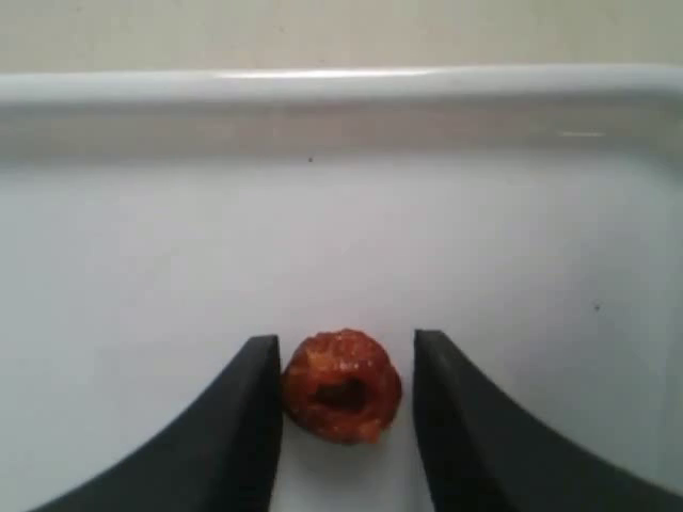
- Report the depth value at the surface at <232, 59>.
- 126 millimetres
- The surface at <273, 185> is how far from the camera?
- 129 millimetres
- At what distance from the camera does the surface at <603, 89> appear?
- 129 millimetres
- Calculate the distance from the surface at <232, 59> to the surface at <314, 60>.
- 20 millimetres
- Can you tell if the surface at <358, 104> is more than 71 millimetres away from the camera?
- Yes
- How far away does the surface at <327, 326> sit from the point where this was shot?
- 132 millimetres
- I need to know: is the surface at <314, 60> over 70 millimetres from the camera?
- Yes
